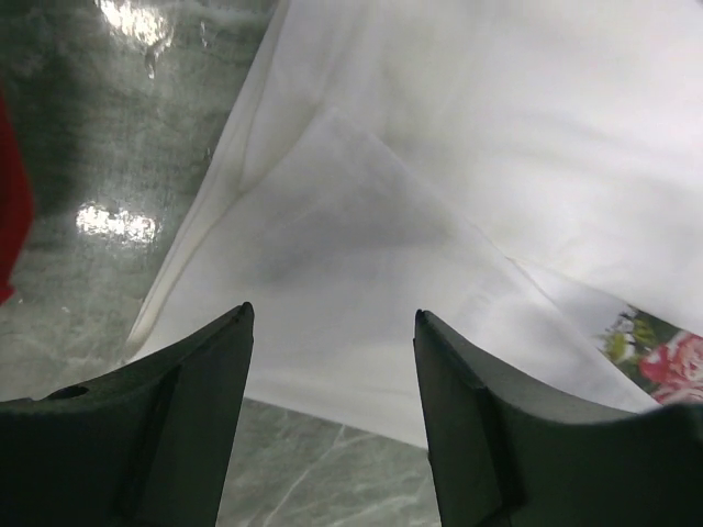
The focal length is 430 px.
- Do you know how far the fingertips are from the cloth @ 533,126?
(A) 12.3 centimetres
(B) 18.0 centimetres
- A
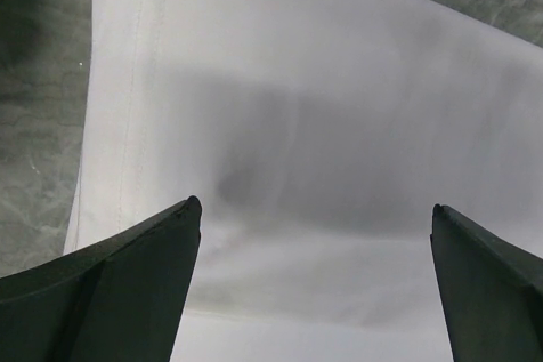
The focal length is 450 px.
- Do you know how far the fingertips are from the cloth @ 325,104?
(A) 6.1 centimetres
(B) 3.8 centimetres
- B
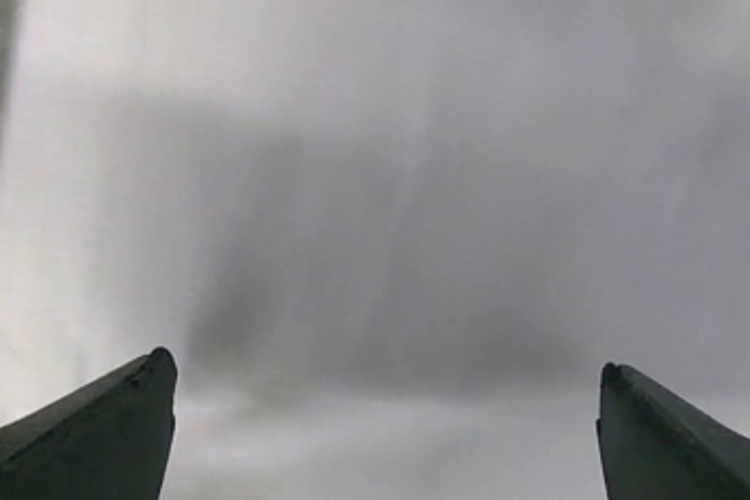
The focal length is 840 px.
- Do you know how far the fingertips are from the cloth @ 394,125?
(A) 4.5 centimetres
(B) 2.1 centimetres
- A
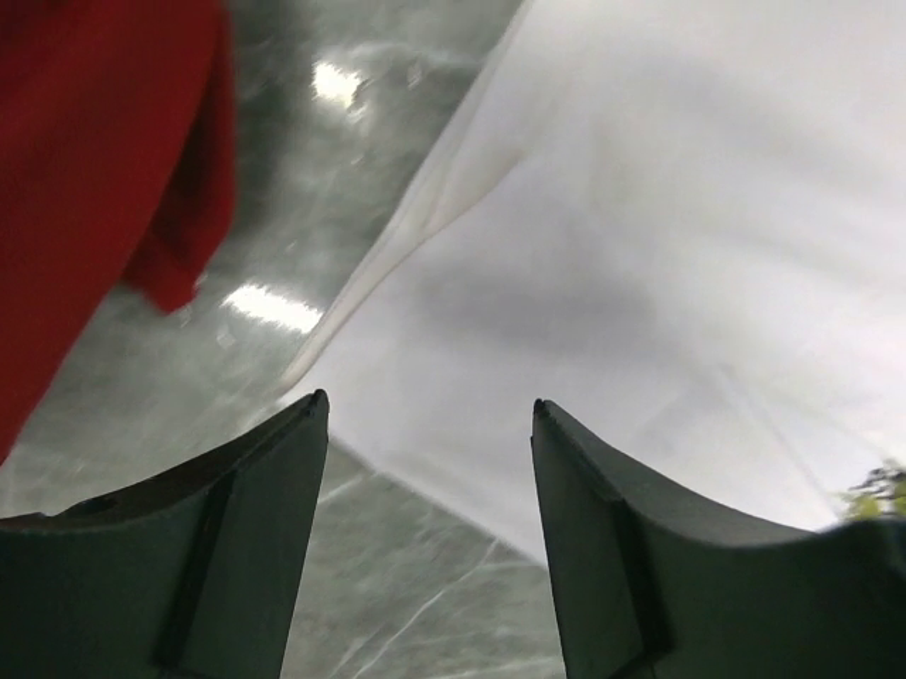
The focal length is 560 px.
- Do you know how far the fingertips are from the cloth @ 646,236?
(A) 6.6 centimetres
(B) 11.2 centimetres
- B
